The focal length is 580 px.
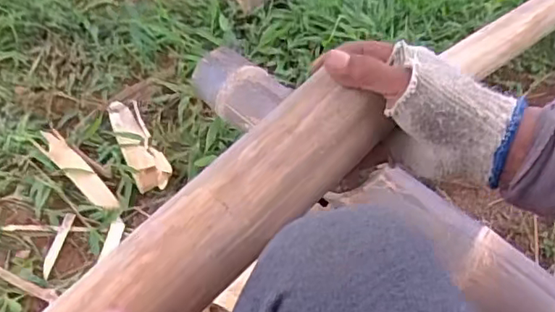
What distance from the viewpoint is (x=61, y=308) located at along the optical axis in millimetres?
384

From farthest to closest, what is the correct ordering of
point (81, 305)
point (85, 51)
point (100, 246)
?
1. point (85, 51)
2. point (100, 246)
3. point (81, 305)

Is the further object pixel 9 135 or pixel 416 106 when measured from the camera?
pixel 9 135

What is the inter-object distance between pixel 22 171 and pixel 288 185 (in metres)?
0.668

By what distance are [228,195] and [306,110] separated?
0.084 meters

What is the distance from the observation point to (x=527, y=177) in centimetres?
38.9

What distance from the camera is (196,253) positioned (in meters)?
0.388

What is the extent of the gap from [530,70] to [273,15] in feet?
1.758

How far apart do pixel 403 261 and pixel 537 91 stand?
91.5 cm

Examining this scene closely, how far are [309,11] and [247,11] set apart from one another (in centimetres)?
12.9

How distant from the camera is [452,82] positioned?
0.404 metres

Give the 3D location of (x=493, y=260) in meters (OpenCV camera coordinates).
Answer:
(0.257, 0.125, 0.665)

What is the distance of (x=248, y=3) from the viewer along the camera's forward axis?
120.8 cm

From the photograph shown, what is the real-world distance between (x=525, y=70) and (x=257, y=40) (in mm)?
541

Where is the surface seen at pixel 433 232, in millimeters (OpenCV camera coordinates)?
(190, 94, 686)

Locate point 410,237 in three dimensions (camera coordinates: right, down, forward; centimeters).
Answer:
(7.4, 4.6, 31.5)

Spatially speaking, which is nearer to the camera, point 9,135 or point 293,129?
point 293,129

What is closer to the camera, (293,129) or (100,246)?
(293,129)

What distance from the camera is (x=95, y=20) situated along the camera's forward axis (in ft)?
3.923

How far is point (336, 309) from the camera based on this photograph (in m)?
0.285

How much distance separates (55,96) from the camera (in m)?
1.055

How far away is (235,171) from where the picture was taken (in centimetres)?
40.9

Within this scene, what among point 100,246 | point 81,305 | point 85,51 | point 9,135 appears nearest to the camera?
point 81,305
